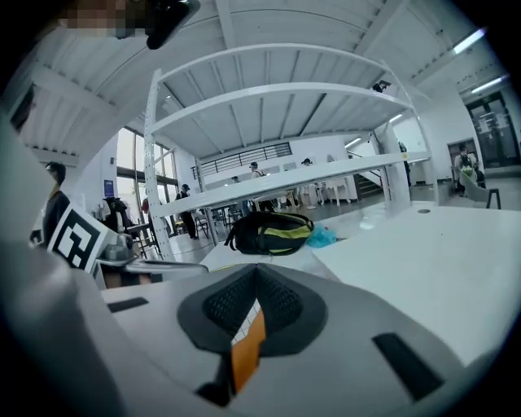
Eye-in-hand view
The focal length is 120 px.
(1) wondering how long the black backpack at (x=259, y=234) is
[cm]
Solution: 42.0
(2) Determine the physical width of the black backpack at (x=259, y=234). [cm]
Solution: 21.6
